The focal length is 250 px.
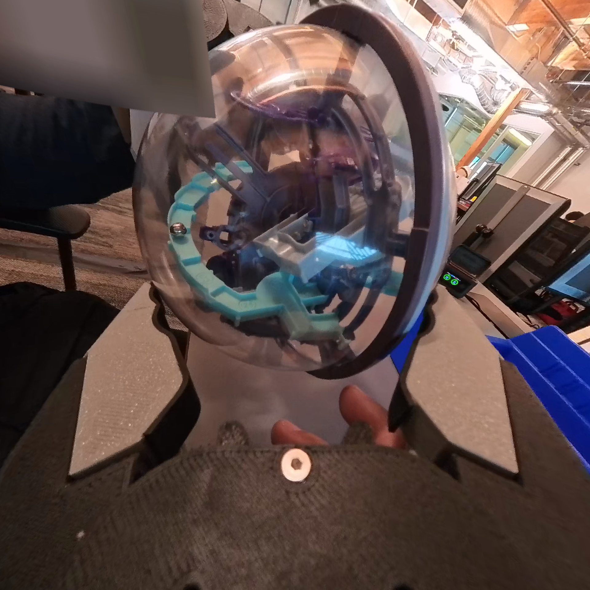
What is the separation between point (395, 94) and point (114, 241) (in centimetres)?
162.6

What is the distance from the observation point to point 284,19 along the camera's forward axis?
4.803 m

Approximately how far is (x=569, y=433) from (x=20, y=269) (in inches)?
64.24

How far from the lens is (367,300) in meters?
0.087

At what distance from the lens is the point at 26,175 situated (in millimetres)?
281

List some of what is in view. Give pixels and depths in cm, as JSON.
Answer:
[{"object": "teal track", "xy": [191, 265], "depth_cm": 9.8}, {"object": "chair armrest", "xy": [48, 220], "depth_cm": 33.5}, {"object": "maze ball", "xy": [287, 191], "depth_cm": 9.1}, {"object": "steel ball", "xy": [178, 229], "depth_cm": 9.9}]

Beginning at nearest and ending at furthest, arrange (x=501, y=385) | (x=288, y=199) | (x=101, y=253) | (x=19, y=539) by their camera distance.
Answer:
(x=19, y=539)
(x=501, y=385)
(x=288, y=199)
(x=101, y=253)

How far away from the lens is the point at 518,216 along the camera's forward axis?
2.440ft

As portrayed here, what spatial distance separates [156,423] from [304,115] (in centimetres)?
10.6

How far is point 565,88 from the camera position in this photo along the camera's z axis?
14.468ft

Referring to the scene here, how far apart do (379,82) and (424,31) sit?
24.727 feet

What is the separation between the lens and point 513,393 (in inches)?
2.70

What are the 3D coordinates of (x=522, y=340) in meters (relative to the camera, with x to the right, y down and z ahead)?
(0.317, 0.063, 0.344)

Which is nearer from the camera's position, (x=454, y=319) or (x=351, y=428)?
(x=351, y=428)

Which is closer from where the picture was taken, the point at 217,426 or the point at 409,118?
the point at 409,118

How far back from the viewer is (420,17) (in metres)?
4.800

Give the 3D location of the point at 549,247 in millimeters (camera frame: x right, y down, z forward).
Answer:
(1804, -336, 1754)

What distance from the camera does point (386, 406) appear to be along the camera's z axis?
24.8 centimetres
